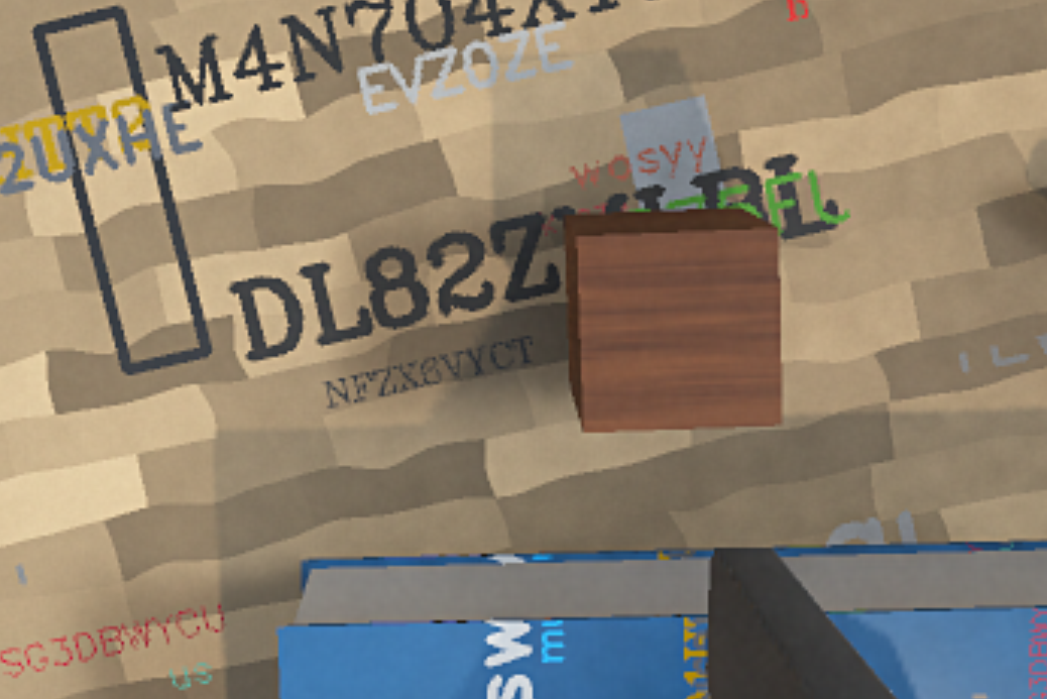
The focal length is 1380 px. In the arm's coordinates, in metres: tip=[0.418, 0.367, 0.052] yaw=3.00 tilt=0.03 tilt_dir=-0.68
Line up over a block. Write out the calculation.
Block: at (673, 319)
Spot straight below the gripper: (393, 364)
Offset right in the image ~ 0.046 m
Offset up in the image ~ 0.016 m
Image right, in the arm's axes = (cos(yaw), sin(yaw)) = (cos(3.00), sin(3.00)) = (-0.990, 0.141)
Image up, in the arm's axes = (-sin(yaw), cos(yaw)) = (-0.141, -0.990)
Move = offset right * image right + offset up * image up = 0.046 * (-0.990, 0.141) + 0.016 * (-0.141, -0.990) = (-0.048, -0.009) m
New position = tip + move = (0.418, 0.367) + (-0.048, -0.009) = (0.370, 0.358) m
Distance to move = sqrt((-0.048)**2 + (-0.009)**2) = 0.049 m
Lined up already (within 0.02 m)? 0.049 >= 0.02, so no
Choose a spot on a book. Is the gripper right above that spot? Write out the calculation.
Book: at (1018, 658)
Spot straight below the gripper: (393, 364)
Offset right in the image ~ 0.105 m
Offset up in the image ~ -0.040 m
Image right, in the arm's axes = (cos(yaw), sin(yaw)) = (cos(3.00), sin(3.00)) = (-0.990, 0.141)
Image up, in the arm's axes = (-sin(yaw), cos(yaw)) = (-0.141, -0.990)
Move = offset right * image right + offset up * image up = 0.105 * (-0.990, 0.141) + (-0.040) * (-0.141, -0.990) = (-0.098, 0.054) m
New position = tip + move = (0.418, 0.367) + (-0.098, 0.054) = (0.320, 0.421) m
Distance to move = sqrt((-0.098)**2 + 0.054**2) = 0.112 m
Lined up (within 0.02 m)? 0.112 >= 0.02, so no
